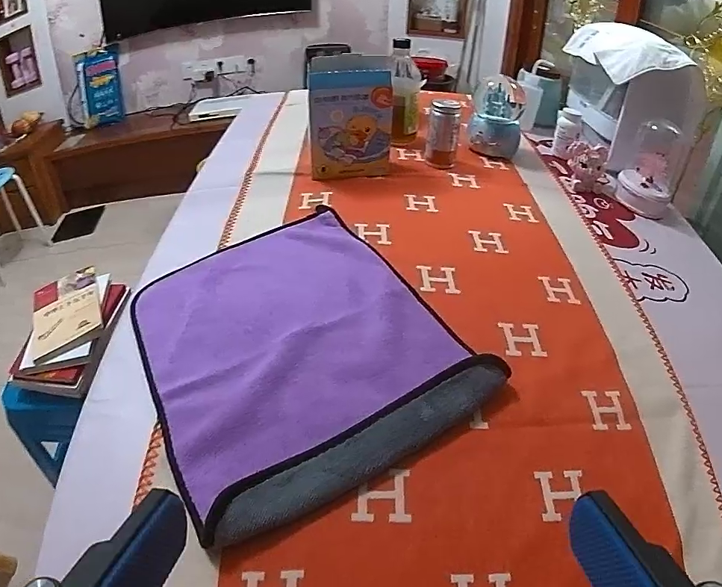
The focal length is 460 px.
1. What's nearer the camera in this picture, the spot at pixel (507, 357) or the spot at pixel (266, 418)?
the spot at pixel (266, 418)
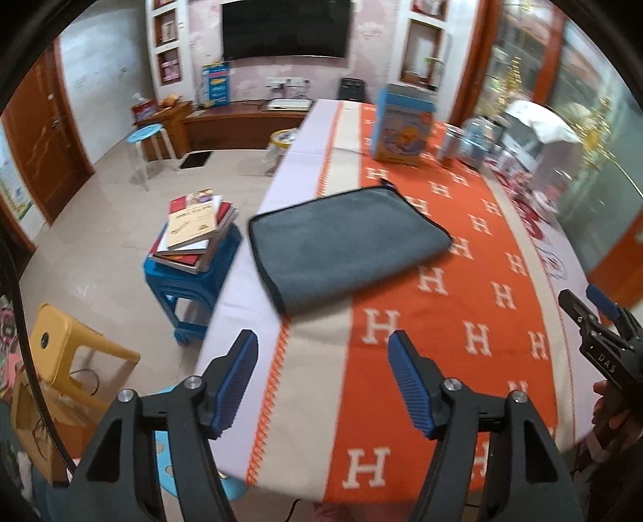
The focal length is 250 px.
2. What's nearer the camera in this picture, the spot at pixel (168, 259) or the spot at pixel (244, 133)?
the spot at pixel (168, 259)
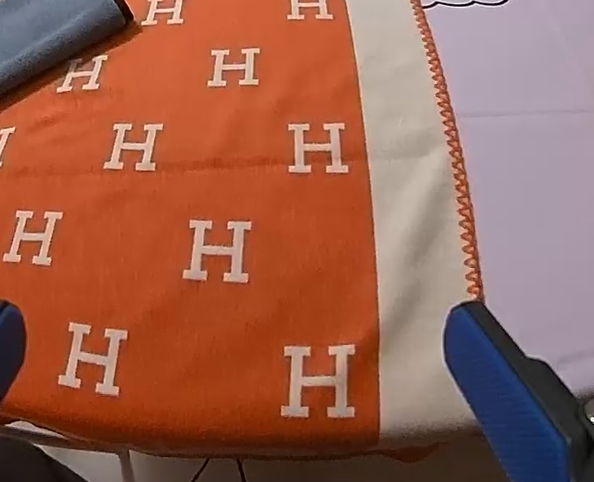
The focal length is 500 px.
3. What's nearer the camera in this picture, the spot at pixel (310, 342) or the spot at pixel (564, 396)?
the spot at pixel (564, 396)
